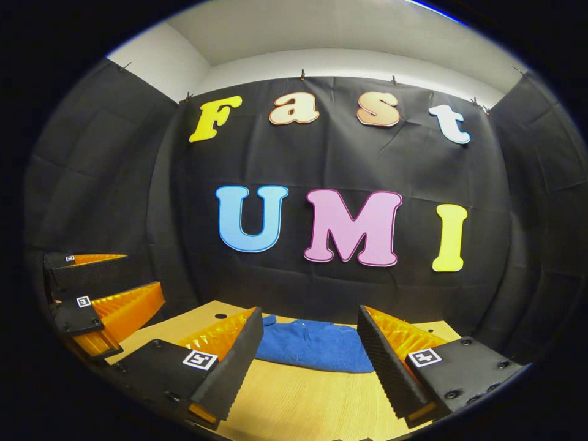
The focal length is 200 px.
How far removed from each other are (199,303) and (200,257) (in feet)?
1.065

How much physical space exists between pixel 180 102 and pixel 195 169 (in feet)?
1.917

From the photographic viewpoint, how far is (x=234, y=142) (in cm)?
79.8

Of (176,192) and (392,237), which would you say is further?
(176,192)

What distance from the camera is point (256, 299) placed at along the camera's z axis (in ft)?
2.634

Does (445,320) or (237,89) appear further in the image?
(237,89)

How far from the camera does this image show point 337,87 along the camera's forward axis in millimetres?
747

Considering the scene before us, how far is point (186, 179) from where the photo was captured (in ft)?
2.812

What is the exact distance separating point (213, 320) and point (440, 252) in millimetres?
970

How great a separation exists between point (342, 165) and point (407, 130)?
1.196ft

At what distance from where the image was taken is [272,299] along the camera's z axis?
0.781 metres

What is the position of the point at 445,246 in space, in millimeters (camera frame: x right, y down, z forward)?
(584, 111, 589)

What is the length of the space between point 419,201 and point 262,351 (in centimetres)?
81.3

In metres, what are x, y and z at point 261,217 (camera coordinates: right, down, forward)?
(-0.130, -0.013, 0.786)

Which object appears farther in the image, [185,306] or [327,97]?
[185,306]

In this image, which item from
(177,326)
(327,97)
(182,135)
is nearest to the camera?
(177,326)

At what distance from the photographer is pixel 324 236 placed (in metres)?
0.718

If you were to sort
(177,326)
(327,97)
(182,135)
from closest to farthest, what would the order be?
1. (177,326)
2. (327,97)
3. (182,135)

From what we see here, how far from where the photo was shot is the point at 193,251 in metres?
0.867

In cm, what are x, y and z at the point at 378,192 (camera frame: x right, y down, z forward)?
(31.4, -12.3, 67.5)

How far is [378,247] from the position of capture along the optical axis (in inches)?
26.02

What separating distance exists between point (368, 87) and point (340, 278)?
1032 mm

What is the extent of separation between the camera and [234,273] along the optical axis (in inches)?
32.45
